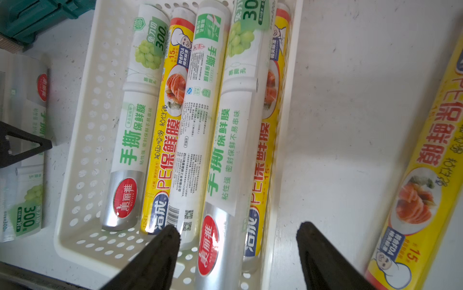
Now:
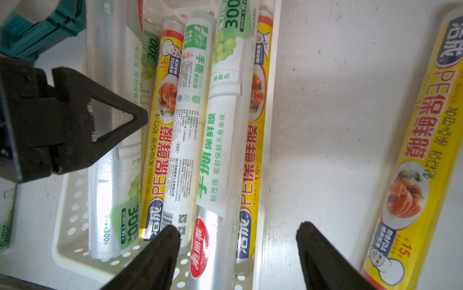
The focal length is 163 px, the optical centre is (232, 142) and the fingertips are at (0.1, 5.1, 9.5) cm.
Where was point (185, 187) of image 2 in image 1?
[192, 183]
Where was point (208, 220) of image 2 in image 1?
[218, 218]
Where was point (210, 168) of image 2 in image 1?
[222, 166]
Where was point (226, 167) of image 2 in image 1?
[239, 165]
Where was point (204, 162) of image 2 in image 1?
[215, 158]
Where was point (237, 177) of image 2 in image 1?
[249, 176]
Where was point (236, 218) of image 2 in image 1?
[246, 217]
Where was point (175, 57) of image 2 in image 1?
[185, 48]
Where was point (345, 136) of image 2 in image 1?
[356, 138]
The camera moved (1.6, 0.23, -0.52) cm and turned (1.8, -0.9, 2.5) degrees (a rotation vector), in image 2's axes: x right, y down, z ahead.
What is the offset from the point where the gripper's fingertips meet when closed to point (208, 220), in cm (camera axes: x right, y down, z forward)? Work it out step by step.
Match in image 1: (218, 218)
Lens distortion: small
Without the rotation = (218, 218) rotated by (-1.8, 0.9, -2.5) degrees = (224, 225)
Disparity in x = 224 - 208 = 16 px
Pixels from centre = 224 - 232 = -8 px
Depth = (focal length × move right - pixels from centre × move ahead) / disparity = (163 × 1.6 - (-8) × (-0.52)) / 16 = (260.8 - 4.16) / 16 = 256.64 / 16 = 16.0 cm
Right of the camera ≈ -2.4 cm
Down from the camera ≈ 7.1 cm
From the fingertips = (right, down, depth) - fingertips = (-2.4, 7.1, 16.0) - (0.1, 5.1, 9.5) = (-2.5, 2.0, 6.5) cm
Is that point where the fingertips would close? no
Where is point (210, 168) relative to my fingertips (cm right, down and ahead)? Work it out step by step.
Match in image 1: (222, 166)
Lens distortion: small
Without the rotation = (222, 166) rotated by (-1.8, 0.9, -2.5) degrees = (226, 172)
Disparity in x = 226 - 210 = 16 px
Pixels from centre = 226 - 232 = -6 px
Depth = (focal length × move right - pixels from centre × move ahead) / disparity = (163 × 1.6 - (-6) × (-0.52)) / 16 = (260.8 - 3.12) / 16 = 257.68 / 16 = 16.1 cm
Right of the camera ≈ -2.2 cm
Down from the camera ≈ 2.4 cm
From the fingertips = (right, down, depth) - fingertips = (-2.2, 2.4, 16.1) - (0.1, 5.1, 9.5) = (-2.3, -2.7, 6.6) cm
Is that point where the fingertips would close? no
